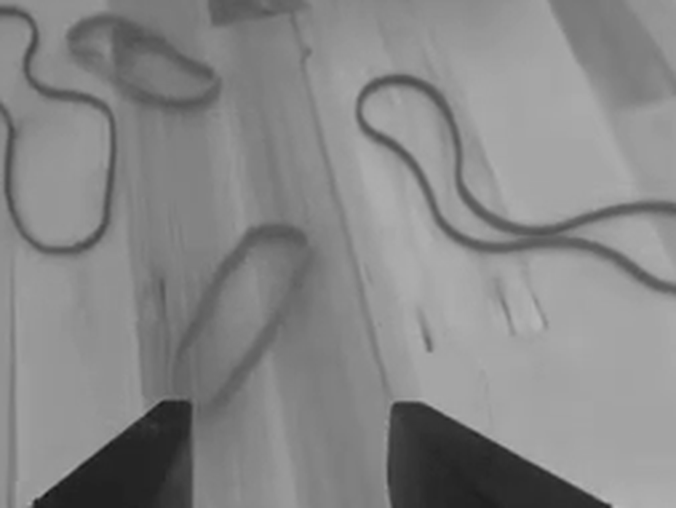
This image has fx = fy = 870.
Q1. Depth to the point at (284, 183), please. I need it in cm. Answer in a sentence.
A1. From where the picture was taken, the point at (284, 183) is about 32.0cm away.

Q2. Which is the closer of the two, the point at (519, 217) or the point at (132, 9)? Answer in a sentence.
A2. Out of the point at (519, 217) and the point at (132, 9), closest to the camera is the point at (519, 217).

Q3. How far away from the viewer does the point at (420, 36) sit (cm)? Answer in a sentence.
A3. Relative to the camera, the point at (420, 36) sits at a depth of 35.4cm.

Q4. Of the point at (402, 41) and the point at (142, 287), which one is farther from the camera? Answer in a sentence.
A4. As for the point at (142, 287) and the point at (402, 41), the farther away is the point at (402, 41).

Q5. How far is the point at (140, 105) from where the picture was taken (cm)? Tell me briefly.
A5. The point at (140, 105) sits 34.4cm from the camera.

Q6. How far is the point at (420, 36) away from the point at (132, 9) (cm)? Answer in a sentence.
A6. The straight-line distance between the point at (420, 36) and the point at (132, 9) is 12.5cm.

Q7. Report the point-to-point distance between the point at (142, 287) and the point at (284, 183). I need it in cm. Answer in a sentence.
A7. A straight line from the point at (142, 287) to the point at (284, 183) would be 6.5cm long.

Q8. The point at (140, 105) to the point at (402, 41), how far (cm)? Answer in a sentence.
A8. Taking depth into account, the point at (140, 105) and the point at (402, 41) are 10.7cm apart.

